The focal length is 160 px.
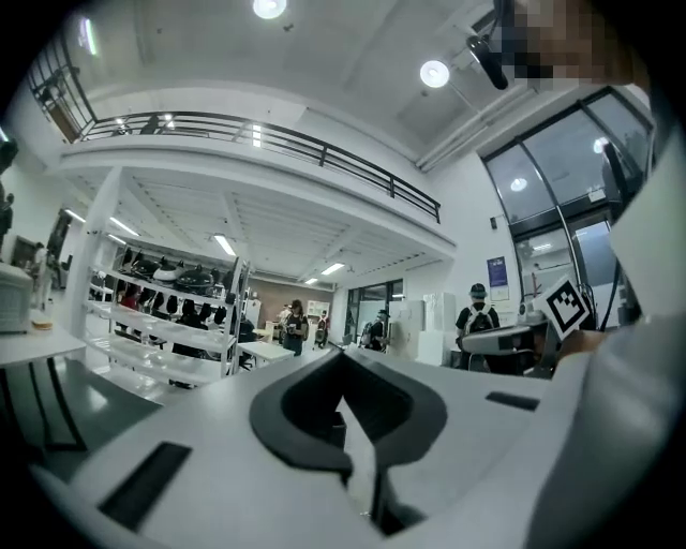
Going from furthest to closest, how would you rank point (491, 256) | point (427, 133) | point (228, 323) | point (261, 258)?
point (261, 258)
point (427, 133)
point (491, 256)
point (228, 323)

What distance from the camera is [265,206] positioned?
226.7 cm

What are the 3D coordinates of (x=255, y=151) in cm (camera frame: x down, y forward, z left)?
(-130.9, 141.5, 93.8)

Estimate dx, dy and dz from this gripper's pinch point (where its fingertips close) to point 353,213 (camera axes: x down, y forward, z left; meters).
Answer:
(-0.749, 1.799, -0.138)

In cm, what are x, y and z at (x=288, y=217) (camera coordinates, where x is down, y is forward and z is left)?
(-89.1, 253.9, 86.7)

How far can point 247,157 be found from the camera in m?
1.38

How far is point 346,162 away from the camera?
231.1cm

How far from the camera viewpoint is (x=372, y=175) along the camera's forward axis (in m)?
2.49

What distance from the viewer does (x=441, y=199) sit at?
3.19 metres

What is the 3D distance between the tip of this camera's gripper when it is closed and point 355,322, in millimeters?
5892

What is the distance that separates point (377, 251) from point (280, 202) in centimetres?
242.9

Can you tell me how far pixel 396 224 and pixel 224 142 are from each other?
94.52 inches

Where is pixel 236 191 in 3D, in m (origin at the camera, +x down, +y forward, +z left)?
(-0.909, 1.551, 1.198)

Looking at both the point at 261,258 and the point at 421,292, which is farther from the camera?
the point at 261,258

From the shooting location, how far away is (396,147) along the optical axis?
307.4 centimetres

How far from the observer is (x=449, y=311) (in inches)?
97.56

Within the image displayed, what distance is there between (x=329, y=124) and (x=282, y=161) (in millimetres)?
1944

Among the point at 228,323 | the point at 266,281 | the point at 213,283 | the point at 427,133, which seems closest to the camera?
the point at 228,323

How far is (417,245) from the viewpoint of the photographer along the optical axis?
8.080 ft

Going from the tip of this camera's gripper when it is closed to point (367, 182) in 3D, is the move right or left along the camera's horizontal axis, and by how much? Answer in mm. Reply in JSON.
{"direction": "right", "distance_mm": 419}

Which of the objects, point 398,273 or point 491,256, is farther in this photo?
point 398,273

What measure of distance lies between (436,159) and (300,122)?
3.08m

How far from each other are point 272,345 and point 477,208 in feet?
14.88

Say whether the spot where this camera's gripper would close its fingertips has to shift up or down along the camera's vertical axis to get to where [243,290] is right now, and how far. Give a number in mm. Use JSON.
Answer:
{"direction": "down", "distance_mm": 188}

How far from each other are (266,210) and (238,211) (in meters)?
0.55

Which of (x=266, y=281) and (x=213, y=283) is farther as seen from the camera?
(x=266, y=281)

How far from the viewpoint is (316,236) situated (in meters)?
3.14
